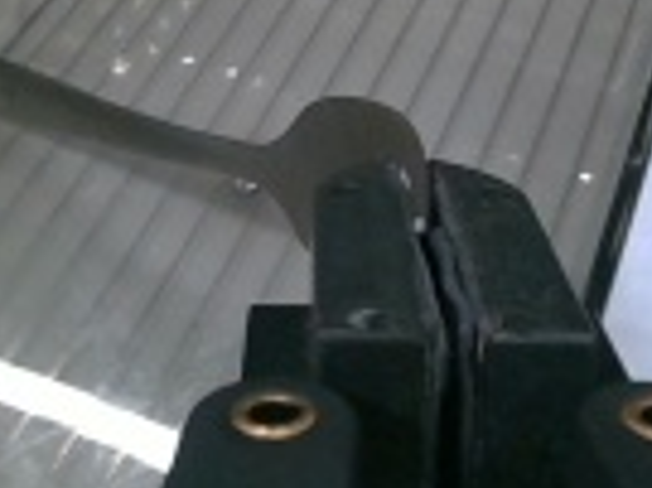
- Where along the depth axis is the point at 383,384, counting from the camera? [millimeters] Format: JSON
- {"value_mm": 77}
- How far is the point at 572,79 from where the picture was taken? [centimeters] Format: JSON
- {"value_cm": 25.6}
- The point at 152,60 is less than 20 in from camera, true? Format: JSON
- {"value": true}
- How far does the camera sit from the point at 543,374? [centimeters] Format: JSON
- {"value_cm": 7.7}
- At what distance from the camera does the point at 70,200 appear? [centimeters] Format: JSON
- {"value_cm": 23.3}
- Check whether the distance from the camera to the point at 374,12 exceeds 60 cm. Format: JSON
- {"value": false}
